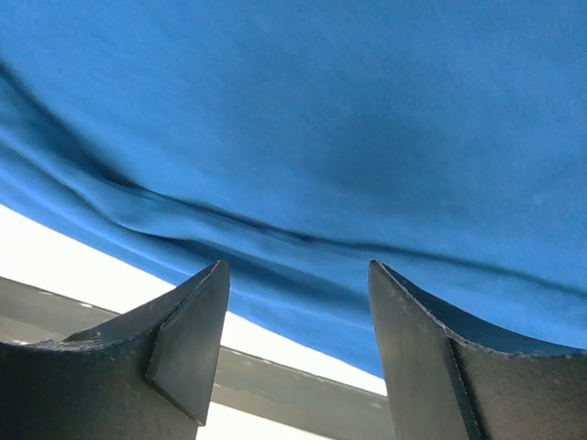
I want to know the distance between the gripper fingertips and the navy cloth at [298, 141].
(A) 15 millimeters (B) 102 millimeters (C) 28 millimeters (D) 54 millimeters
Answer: (D)
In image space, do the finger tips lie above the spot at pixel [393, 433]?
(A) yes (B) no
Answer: (A)
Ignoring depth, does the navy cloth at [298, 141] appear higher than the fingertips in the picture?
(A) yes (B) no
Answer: (A)
